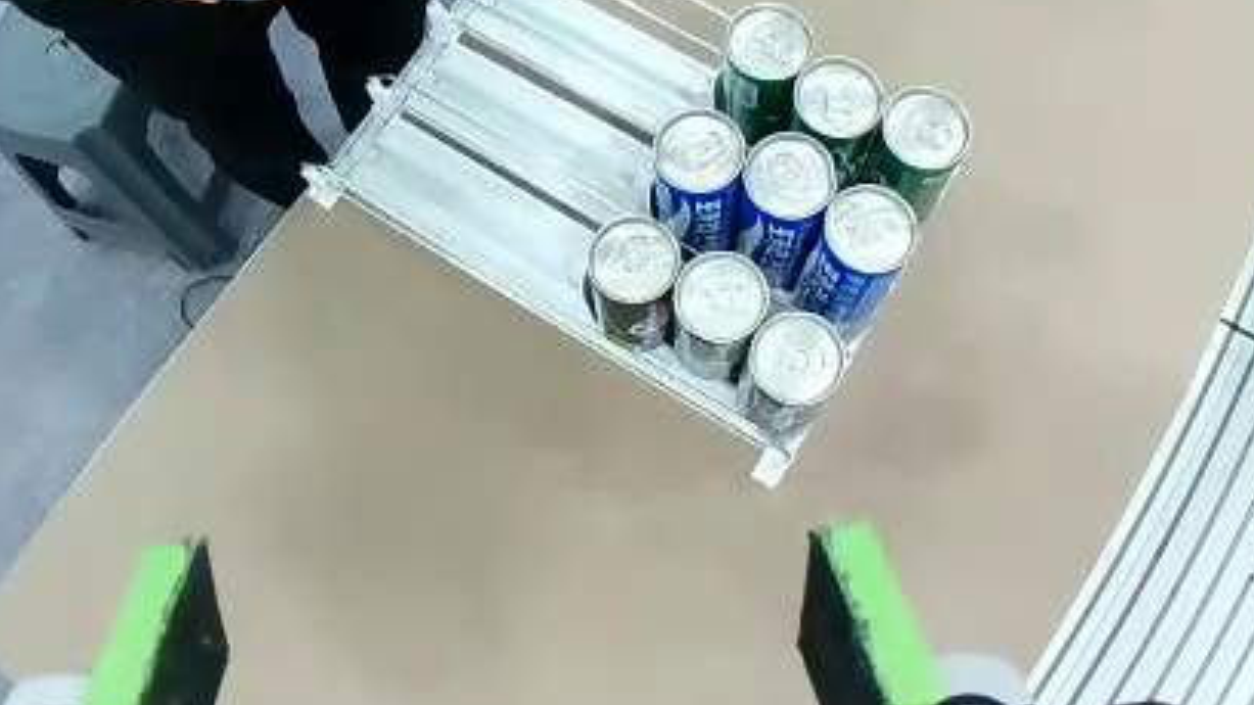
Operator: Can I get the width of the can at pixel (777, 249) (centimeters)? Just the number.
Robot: 4.2
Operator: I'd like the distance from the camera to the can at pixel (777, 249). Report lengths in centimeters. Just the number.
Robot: 61.3
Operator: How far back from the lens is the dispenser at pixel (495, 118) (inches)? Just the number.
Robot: 30.7
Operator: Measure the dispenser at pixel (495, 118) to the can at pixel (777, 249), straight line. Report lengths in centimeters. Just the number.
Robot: 24.9
